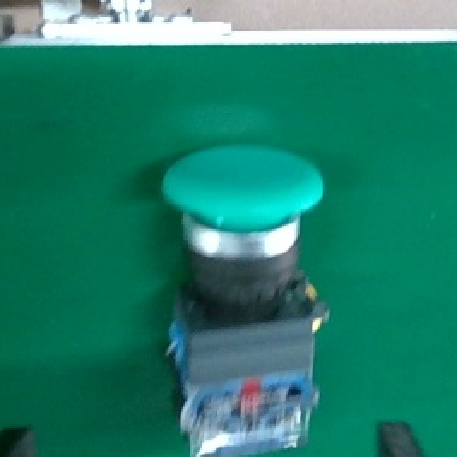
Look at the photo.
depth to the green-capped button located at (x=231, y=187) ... 165 millimetres
